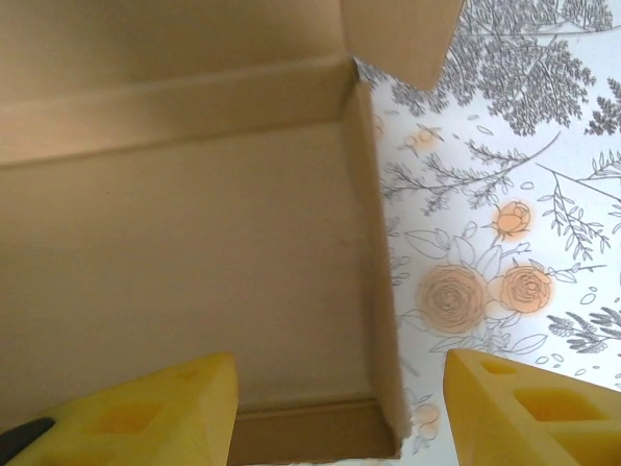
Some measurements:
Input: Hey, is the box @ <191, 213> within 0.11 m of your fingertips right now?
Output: no
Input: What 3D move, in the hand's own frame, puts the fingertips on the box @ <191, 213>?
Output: left 0.085 m, down 0.027 m, forward 0.146 m
